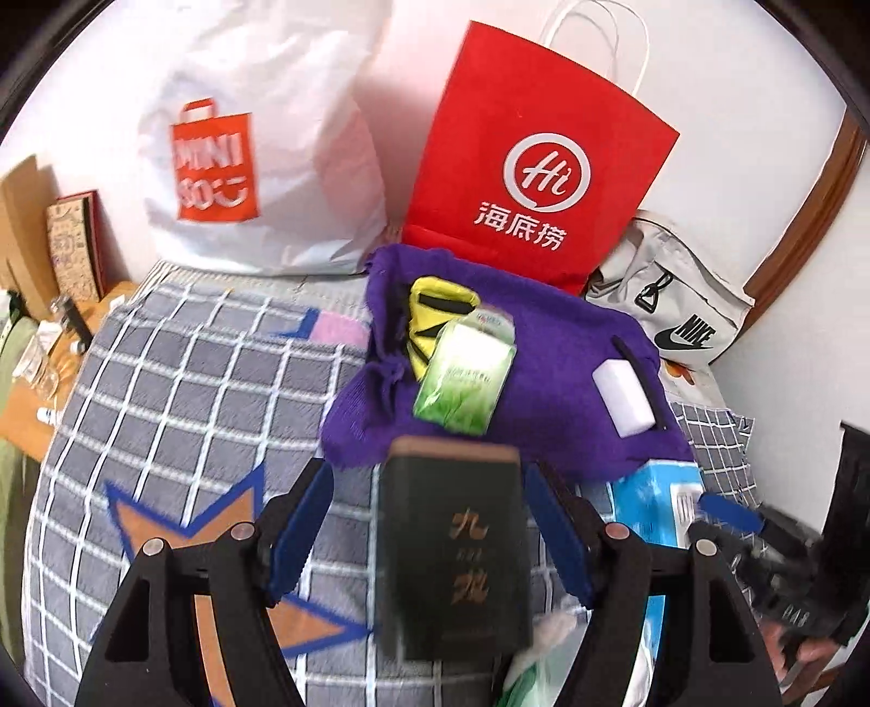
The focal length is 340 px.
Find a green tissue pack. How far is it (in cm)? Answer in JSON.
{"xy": [460, 389], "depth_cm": 23.0}
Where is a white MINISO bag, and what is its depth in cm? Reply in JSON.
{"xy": [261, 173], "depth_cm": 17.7}
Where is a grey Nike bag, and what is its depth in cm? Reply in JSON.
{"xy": [666, 283], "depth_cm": 34.3}
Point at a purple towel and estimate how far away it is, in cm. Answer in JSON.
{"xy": [551, 411], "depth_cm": 29.3}
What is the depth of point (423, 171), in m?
0.27
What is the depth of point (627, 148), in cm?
21.8
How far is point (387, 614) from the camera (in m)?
0.13
